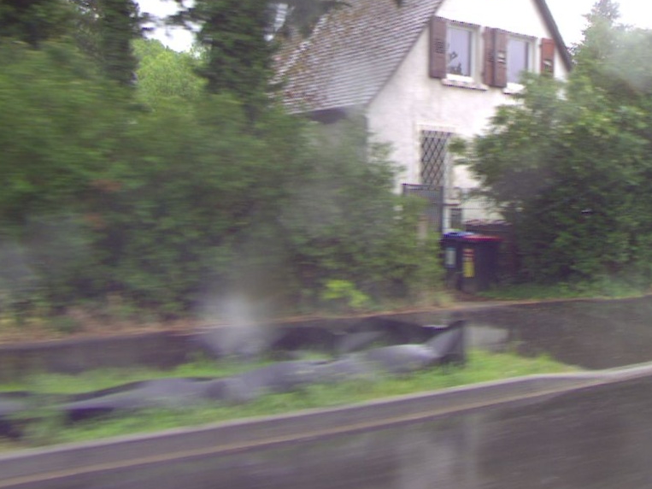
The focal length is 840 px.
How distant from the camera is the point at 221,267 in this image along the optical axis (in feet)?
32.6

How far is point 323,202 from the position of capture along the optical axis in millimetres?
10976

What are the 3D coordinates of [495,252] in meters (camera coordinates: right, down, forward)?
(3.28, 0.14, 16.28)

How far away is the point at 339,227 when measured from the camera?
1095cm

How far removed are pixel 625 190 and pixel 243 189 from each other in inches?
255

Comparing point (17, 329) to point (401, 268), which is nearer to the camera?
point (17, 329)

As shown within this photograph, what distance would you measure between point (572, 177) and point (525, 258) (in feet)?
5.90

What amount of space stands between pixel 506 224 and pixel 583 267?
2150 mm

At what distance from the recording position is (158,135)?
30.1 ft

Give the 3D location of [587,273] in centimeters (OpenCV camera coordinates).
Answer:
(437, 46, 1397)

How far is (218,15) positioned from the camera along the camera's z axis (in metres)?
12.3

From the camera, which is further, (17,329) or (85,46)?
(85,46)

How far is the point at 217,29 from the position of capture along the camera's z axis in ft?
40.0

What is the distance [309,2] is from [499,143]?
376 cm

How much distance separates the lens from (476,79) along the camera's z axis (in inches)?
829

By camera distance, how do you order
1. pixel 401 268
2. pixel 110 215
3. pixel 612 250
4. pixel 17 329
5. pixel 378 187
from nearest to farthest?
1. pixel 17 329
2. pixel 110 215
3. pixel 378 187
4. pixel 401 268
5. pixel 612 250

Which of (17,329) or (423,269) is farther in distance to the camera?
(423,269)

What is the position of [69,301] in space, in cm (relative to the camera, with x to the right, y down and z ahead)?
(-275, 57, 921)

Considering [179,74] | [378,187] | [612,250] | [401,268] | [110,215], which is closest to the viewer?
[110,215]

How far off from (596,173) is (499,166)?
1785 mm

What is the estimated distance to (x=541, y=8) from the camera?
2222 cm

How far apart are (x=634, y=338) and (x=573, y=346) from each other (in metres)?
1.22

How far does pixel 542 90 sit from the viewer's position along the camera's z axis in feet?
45.4
